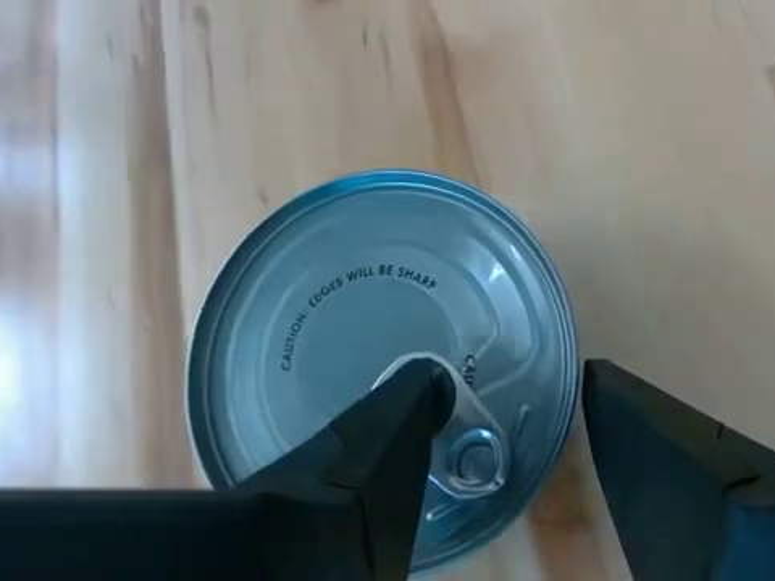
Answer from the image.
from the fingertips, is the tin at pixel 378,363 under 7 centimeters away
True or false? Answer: True
